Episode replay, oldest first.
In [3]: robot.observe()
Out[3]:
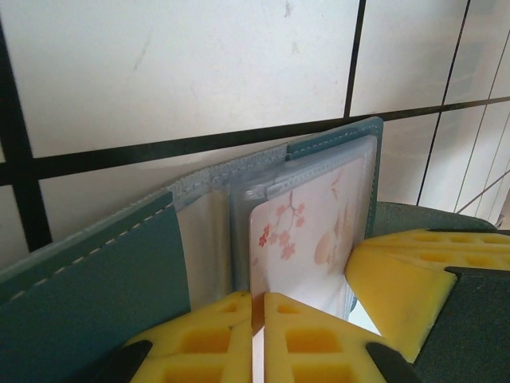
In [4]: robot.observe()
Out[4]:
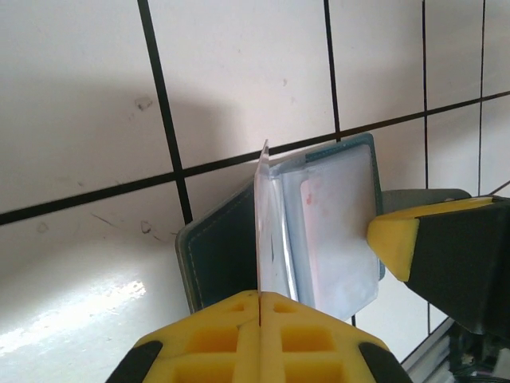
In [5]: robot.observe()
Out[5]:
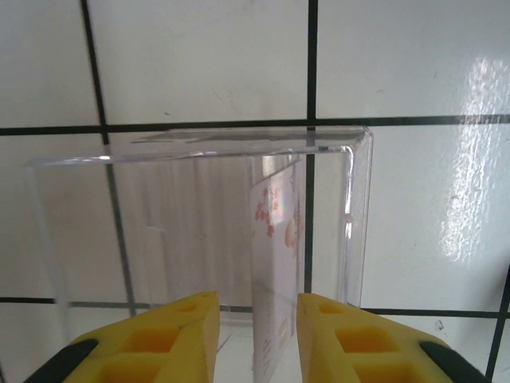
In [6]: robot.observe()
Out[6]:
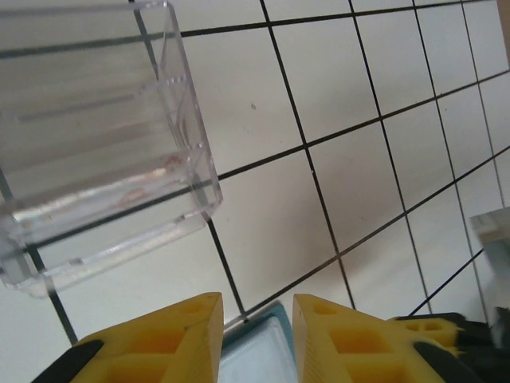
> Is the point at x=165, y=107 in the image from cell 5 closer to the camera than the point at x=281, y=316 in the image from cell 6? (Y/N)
Y
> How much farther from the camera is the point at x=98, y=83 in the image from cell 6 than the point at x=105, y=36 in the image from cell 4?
7.6cm
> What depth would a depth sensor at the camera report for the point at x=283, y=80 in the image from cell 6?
25.2cm
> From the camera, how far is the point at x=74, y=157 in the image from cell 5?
15.9cm
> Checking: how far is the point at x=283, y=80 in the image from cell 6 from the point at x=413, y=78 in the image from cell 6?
17.2cm
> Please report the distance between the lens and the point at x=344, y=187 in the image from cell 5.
15.0cm
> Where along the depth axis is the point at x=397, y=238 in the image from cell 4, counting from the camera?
16.3cm
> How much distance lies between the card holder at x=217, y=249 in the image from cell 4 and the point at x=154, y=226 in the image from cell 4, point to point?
2.9cm
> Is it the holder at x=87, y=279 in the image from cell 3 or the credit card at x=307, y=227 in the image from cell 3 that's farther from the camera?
the credit card
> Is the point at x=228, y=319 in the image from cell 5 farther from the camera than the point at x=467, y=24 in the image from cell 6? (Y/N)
N
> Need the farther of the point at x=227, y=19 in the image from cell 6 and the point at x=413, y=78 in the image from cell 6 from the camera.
the point at x=413, y=78 in the image from cell 6
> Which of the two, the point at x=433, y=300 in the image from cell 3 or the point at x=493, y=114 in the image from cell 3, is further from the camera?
the point at x=493, y=114 in the image from cell 3
